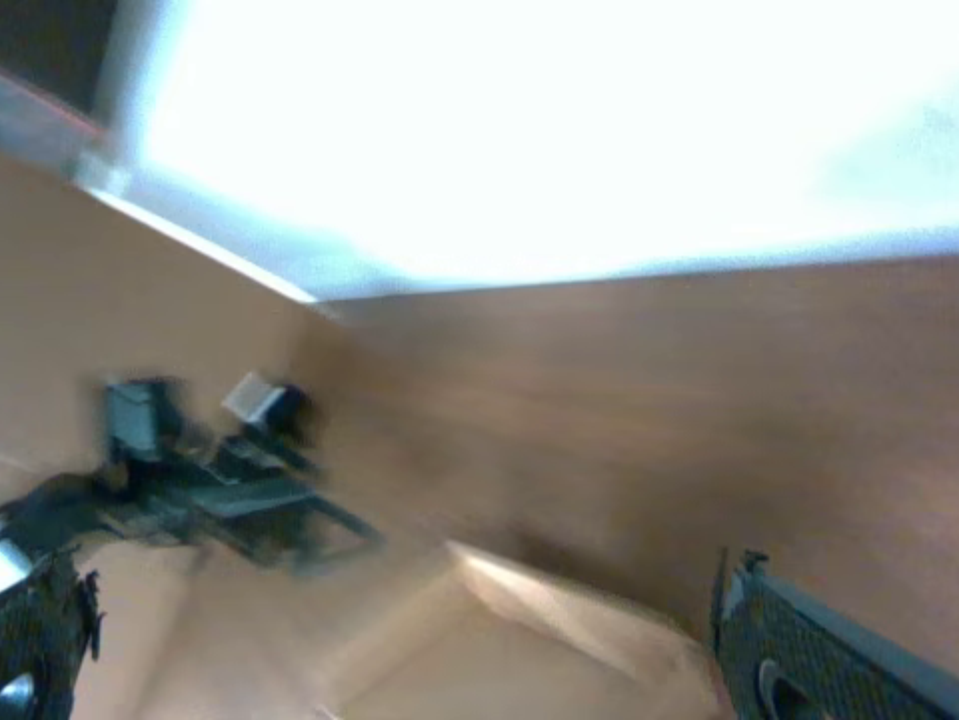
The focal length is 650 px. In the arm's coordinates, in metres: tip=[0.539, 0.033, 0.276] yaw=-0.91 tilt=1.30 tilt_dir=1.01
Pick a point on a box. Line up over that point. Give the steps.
Box: pixel (498, 641)
Where the gripper would land: right of the picture
Offset right in the picture ≈ -0.233 m
Offset up in the picture ≈ 0.103 m
Picture right, in the arm's axes = (cos(yaw), sin(yaw)) = (cos(-0.91), sin(-0.91)) = (0.614, -0.790)
Picture up, in the arm's axes = (-sin(yaw), cos(yaw)) = (0.790, 0.614)
Move = offset right × picture right + offset up × picture up = -0.233 × (0.614, -0.790) + 0.103 × (0.790, 0.614) = (-0.062, 0.247) m
Goal = tip + move = (0.539, 0.033) + (-0.062, 0.247) = (0.477, 0.280) m
Length of the move = √((-0.062)² + 0.247²) = 0.255 m
Lined up already (within 0.02 m)? 0.255 ≥ 0.02, so no
